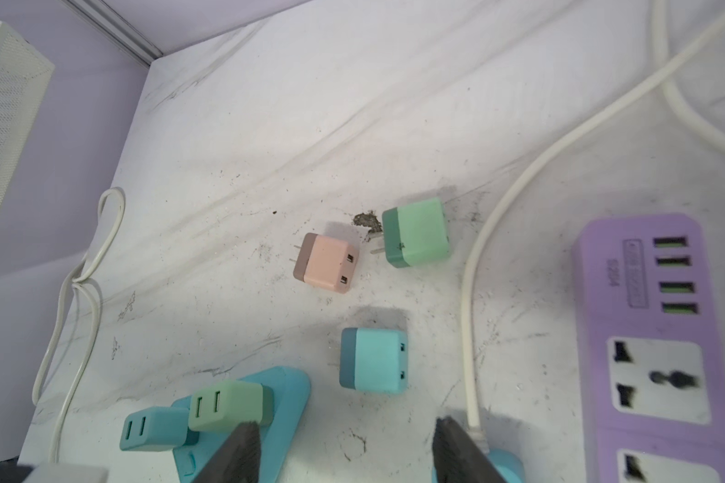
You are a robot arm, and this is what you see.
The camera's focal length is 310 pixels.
- Of the two upright gridlines in a rule-of-thirds overlay, which one, right or left, is closer to the lilac plastic socket strip?
- Right.
- Seen from the camera, in which direction would pushing the green plug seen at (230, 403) sideways never bring it nearer to the lilac plastic socket strip: right or left?
- Left.
- To get the green plug farther from the gripper, should someone slide it right or left in the camera image?
- Left.
